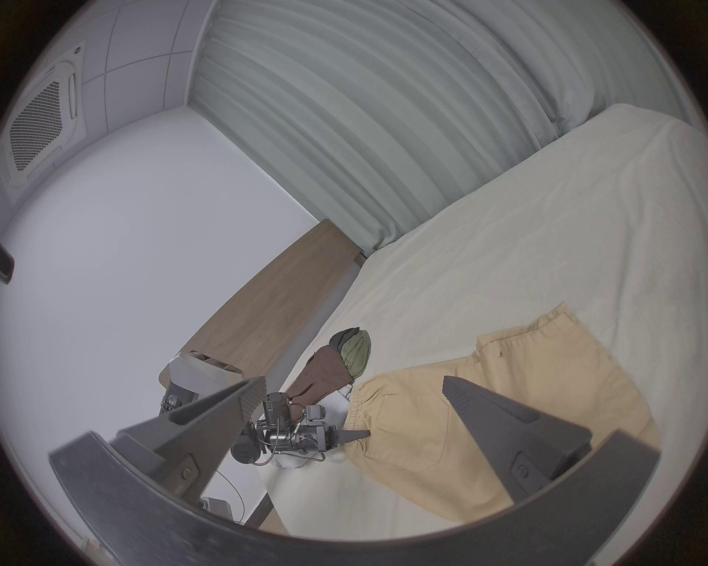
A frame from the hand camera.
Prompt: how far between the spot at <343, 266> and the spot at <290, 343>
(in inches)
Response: Looks like 26.0 in.

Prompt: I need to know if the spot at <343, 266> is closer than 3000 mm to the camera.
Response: Yes.

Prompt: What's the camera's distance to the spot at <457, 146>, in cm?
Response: 79.3 cm from the camera.

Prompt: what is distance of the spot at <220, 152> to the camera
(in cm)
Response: I'd estimate 119.6 cm.

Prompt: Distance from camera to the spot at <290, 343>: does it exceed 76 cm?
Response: Yes.

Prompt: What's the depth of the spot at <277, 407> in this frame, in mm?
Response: I'd estimate 318 mm.

